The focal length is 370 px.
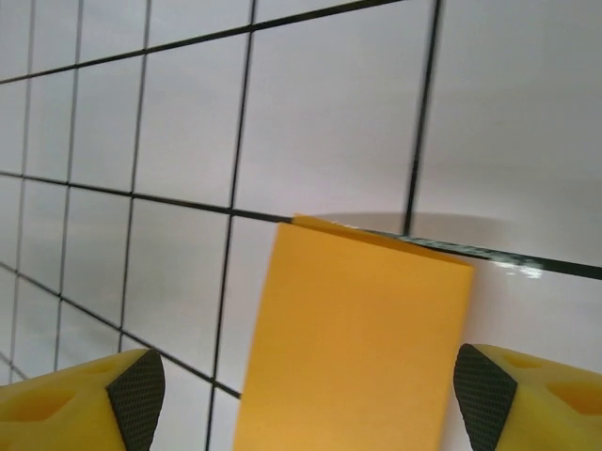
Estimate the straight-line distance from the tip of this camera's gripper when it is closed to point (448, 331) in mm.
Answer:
70

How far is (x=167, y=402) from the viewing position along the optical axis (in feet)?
0.788

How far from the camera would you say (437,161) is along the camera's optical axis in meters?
0.144

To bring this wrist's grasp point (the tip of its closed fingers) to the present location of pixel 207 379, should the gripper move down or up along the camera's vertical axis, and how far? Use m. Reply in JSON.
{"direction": "down", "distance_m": 0.054}

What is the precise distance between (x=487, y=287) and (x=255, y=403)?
0.403ft

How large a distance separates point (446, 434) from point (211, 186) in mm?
168

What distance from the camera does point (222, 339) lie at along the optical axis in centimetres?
21.2

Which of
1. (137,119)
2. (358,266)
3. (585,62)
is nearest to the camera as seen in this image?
(585,62)

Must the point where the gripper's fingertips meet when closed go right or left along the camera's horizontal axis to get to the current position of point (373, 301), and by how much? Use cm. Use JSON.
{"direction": "right", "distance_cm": 2.8}

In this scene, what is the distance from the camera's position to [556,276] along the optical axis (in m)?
0.122

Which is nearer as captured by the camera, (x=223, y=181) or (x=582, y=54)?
(x=582, y=54)

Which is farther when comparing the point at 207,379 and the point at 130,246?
the point at 130,246

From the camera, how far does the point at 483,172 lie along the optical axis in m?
0.135

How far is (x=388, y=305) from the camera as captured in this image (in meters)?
0.150

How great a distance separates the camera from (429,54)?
14.6 centimetres

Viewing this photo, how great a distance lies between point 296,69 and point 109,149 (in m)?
0.176

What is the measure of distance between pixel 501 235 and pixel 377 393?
0.079 m

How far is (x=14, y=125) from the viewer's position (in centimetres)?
39.0

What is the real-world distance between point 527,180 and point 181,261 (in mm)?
189

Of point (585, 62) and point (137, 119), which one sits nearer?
point (585, 62)

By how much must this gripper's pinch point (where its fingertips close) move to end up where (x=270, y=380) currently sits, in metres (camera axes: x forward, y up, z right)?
(0.087, -0.039, -0.017)

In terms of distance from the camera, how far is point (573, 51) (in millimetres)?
120

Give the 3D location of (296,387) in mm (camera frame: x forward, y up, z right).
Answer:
(172, -73, -2)

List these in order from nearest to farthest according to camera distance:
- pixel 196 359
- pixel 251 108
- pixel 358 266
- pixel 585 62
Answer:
pixel 585 62, pixel 358 266, pixel 251 108, pixel 196 359

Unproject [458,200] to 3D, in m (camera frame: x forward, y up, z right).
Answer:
(0.140, 0.011, 0.060)

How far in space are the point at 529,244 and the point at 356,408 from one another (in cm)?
9.4

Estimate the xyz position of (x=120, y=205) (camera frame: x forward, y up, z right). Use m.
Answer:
(0.272, 0.018, -0.132)
